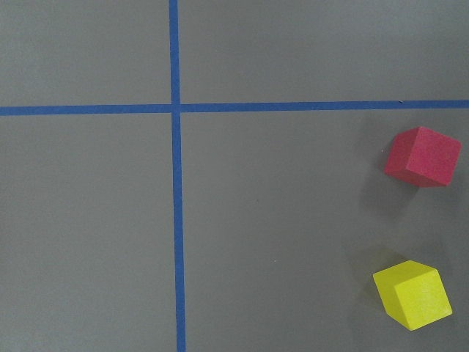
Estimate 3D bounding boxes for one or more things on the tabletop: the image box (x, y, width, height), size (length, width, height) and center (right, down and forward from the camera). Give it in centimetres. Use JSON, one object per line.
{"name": "yellow cube", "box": [373, 260, 79, 71], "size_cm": [5.3, 5.2, 5.5], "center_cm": [18.8, 12.5, 37.0]}
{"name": "red cube", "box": [385, 127, 76, 60], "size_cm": [5.5, 5.4, 5.1], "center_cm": [20.4, -1.8, 37.8]}

